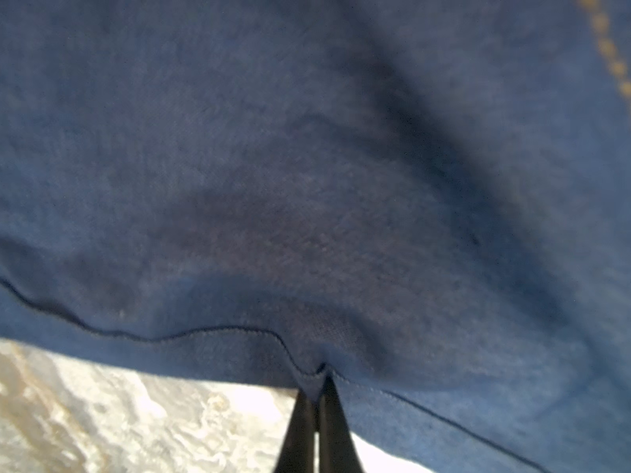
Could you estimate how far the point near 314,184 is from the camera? It's about 3.0 inches away.
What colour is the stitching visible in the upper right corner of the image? Golden yellow
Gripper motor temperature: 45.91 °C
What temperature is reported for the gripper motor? The reported gripper motor temperature is 45.91 °C.
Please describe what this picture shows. A close view shows dark blue fabric with a stitched hem pinched at its edge by dark gripper jaws, above a pale, mottled surface.
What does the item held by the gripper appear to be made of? It appears to be made of woven fabric.
